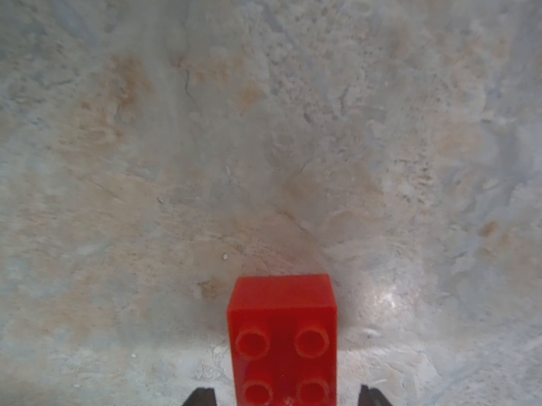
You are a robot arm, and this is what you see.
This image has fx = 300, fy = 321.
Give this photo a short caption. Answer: A red toy brick on a mottled stone-like surface
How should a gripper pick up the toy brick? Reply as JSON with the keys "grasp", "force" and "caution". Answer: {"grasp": "close the jaws on two opposite flat sides", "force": "gentle to moderate", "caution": "avoid pressing the fingertips into the hard surface below"}
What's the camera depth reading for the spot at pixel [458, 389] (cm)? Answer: Estimated at 10.2 centimeters.
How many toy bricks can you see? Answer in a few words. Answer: Just one.
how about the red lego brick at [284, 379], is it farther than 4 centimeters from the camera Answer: Yes
